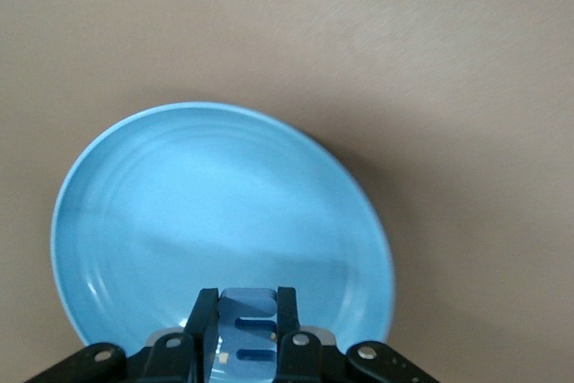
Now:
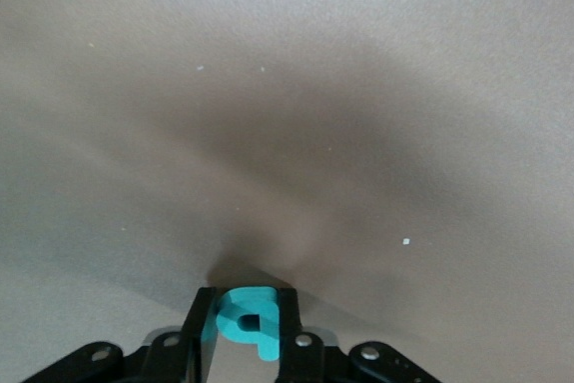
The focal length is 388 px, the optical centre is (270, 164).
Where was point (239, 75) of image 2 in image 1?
out of view
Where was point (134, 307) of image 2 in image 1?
out of view
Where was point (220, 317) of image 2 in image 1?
moved
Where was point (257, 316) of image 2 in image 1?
moved
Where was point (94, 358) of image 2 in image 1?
on the gripper
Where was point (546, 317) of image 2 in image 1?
out of view
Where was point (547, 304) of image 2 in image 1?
out of view
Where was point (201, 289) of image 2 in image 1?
on the gripper
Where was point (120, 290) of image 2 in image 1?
out of view
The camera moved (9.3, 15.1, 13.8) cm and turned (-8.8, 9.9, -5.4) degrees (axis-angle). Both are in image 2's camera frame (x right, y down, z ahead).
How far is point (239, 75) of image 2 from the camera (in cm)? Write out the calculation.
In image 1: out of view, so can't triangulate
Depth ~ 12.8 cm
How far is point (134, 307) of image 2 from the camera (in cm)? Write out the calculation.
In image 1: out of view, so can't triangulate
Depth ~ 16.3 cm
